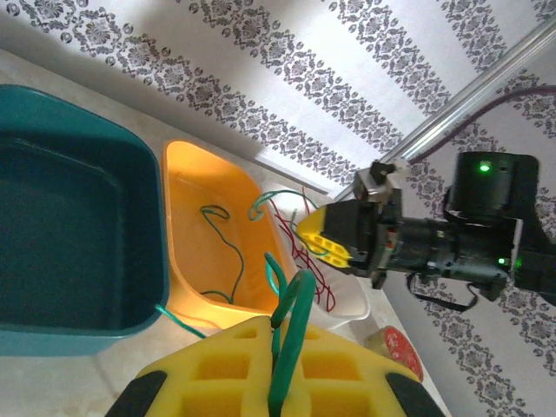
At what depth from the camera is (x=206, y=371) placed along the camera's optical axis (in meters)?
0.07

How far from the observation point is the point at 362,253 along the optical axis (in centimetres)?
32.7

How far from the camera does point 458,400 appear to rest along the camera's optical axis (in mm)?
679

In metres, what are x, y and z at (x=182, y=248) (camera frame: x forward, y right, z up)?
(0.417, -0.110, -0.046)

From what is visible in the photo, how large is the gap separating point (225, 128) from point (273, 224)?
276mm

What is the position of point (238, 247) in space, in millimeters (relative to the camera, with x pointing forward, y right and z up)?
(490, -48, -51)

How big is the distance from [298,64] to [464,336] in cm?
63.4

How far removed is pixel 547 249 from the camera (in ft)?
0.95

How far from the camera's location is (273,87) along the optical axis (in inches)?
24.74

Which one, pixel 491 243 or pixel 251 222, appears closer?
pixel 491 243

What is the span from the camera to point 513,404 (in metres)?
0.62

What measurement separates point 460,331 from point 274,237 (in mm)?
509

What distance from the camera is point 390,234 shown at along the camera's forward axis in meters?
0.31

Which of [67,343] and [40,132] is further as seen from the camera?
[40,132]

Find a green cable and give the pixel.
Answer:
[287, 347]

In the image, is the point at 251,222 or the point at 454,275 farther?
the point at 251,222

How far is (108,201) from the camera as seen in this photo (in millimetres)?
382

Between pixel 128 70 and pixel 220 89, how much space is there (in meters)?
0.15
